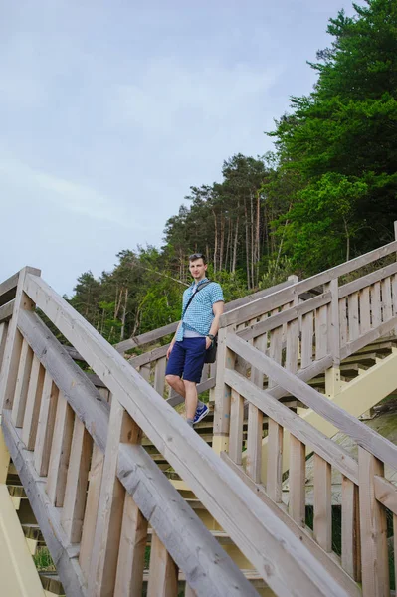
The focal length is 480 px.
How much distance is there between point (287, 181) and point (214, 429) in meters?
22.4

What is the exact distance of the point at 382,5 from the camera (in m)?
13.5

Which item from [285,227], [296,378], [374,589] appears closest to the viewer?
[374,589]

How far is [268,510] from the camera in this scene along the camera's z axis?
125 centimetres

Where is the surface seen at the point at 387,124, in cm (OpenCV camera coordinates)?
(497, -456, 1274)

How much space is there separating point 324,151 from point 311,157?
47cm

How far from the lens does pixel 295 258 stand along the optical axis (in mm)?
14820

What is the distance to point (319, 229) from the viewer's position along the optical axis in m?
13.1

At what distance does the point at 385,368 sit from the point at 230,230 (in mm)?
31117

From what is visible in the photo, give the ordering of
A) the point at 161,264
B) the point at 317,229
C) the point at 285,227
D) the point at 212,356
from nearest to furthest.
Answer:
the point at 212,356, the point at 317,229, the point at 285,227, the point at 161,264

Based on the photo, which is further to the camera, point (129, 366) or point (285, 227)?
point (285, 227)

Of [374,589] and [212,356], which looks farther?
[212,356]

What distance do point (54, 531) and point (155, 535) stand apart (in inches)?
26.8

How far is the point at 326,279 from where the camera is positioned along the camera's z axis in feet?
16.1

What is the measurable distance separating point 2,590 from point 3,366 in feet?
3.86

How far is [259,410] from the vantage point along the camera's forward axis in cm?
346

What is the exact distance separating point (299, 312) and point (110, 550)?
3.22 meters

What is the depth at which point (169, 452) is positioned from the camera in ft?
4.99

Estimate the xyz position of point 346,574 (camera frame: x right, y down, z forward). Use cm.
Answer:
(83, 154, 271)

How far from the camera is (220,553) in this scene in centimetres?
136

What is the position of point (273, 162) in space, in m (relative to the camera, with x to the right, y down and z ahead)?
(5.12, -9.32, 33.28)

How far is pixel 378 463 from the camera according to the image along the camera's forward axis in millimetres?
2623

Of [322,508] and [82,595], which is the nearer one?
[82,595]
